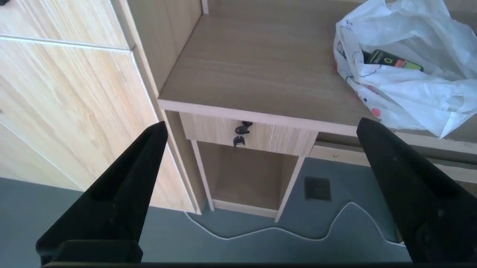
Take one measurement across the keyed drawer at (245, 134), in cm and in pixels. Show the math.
True span ≈ 28.5 cm
Edges: (182, 125), (313, 144)
Apparent span = √((313 - 182)² + (144 - 125)²) = 132 px
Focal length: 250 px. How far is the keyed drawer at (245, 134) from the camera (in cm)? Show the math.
Distance from the camera = focal length × true span / apparent span = 250 × 28.5 / 132 = 54.0 cm
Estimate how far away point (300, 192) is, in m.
1.094
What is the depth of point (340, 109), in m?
0.466
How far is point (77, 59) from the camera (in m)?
0.414
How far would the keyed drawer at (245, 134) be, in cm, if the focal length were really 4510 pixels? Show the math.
Distance from the camera = focal length × true span / apparent span = 4510 × 28.5 / 132 = 973.8 cm
